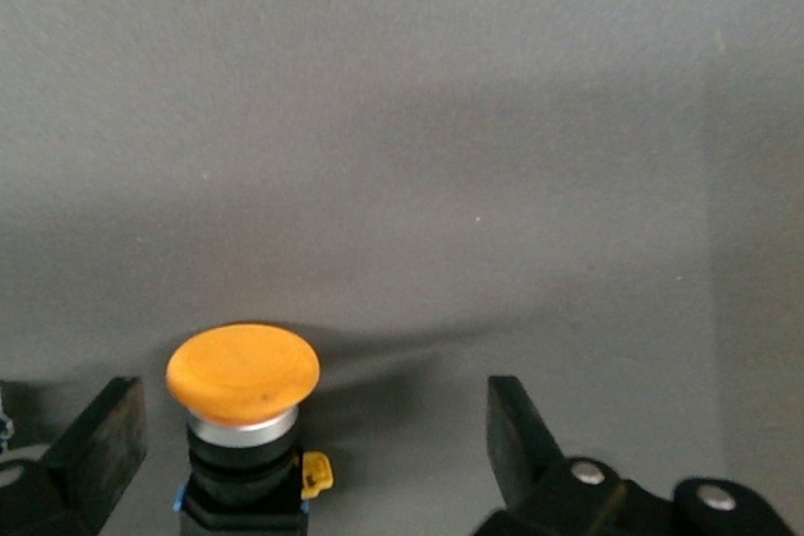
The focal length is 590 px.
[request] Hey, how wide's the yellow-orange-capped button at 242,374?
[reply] 4.0 cm.
